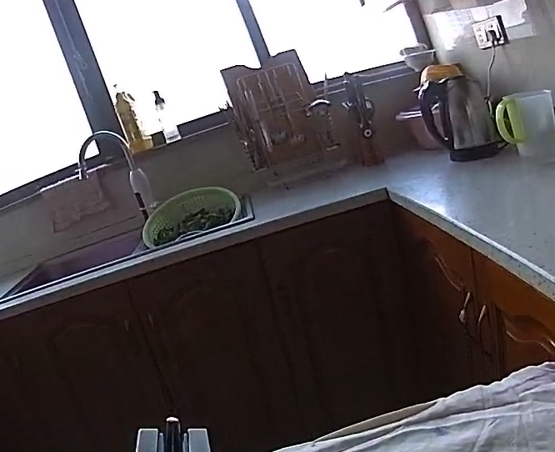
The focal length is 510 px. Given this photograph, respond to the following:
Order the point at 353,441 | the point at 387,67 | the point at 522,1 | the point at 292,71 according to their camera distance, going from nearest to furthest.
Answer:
the point at 353,441, the point at 522,1, the point at 292,71, the point at 387,67

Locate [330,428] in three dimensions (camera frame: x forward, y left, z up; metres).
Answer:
(1.413, -0.170, -0.576)

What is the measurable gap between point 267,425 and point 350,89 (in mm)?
1053

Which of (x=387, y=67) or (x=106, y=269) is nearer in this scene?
(x=106, y=269)

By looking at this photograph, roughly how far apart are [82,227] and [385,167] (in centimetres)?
108.3

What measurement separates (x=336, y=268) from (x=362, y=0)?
3.334ft

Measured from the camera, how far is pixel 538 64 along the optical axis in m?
1.27

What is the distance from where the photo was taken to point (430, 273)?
110.9cm

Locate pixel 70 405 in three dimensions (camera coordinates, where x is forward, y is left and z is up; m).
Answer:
(1.337, 0.594, -0.518)

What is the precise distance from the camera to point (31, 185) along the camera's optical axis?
1913mm

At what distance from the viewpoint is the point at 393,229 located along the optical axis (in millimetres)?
1303

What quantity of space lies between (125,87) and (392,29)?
1084mm

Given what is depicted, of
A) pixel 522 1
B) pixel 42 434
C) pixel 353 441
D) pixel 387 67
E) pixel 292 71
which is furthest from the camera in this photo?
pixel 387 67

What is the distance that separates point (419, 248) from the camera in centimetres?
114.6

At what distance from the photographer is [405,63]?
1897mm

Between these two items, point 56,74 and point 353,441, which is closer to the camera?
point 353,441

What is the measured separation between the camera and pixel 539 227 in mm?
739

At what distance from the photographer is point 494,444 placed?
1.330ft

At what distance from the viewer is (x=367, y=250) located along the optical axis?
1.31 meters

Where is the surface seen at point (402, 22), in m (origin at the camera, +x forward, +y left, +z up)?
(1.929, -0.533, 0.826)

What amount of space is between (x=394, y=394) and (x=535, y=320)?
2.639 feet

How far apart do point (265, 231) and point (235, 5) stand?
42.58 inches

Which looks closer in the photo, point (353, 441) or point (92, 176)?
point (353, 441)
